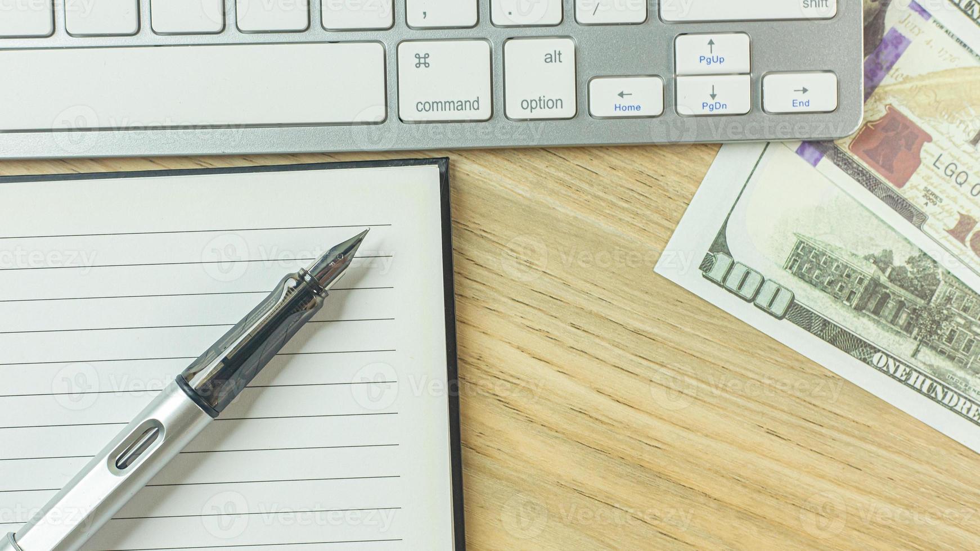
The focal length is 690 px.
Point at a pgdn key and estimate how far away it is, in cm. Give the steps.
Pixel: (714, 95)
Edges: (677, 97), (751, 93)
Size in pixels = sqrt((751 - 677)^2 + (97 - 93)^2) = 74 px
Physical size ≈ 1.5 cm
Depth = focal length * physical size / size in pixels = 690 * 1.5 / 74 = 14.0 cm
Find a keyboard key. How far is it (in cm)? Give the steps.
Pixel: (444, 80)
Edges: (398, 81), (489, 80)
Size in pixels = sqrt((489 - 398)^2 + (81 - 80)^2) = 91 px
Physical size ≈ 1.9 cm
Depth = focal length * physical size / size in pixels = 690 * 1.9 / 91 = 14.4 cm
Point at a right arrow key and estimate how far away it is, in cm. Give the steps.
Pixel: (800, 92)
Edges: (763, 93), (836, 92)
Size in pixels = sqrt((836 - 763)^2 + (93 - 92)^2) = 73 px
Physical size ≈ 1.5 cm
Depth = focal length * physical size / size in pixels = 690 * 1.5 / 73 = 14.2 cm
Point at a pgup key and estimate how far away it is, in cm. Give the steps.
Pixel: (713, 54)
Edges: (675, 54), (749, 53)
Size in pixels = sqrt((749 - 675)^2 + (54 - 53)^2) = 74 px
Physical size ≈ 1.5 cm
Depth = focal length * physical size / size in pixels = 690 * 1.5 / 74 = 14.0 cm
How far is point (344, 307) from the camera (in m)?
0.143
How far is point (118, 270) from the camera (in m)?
0.143
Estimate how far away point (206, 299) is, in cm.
14.2
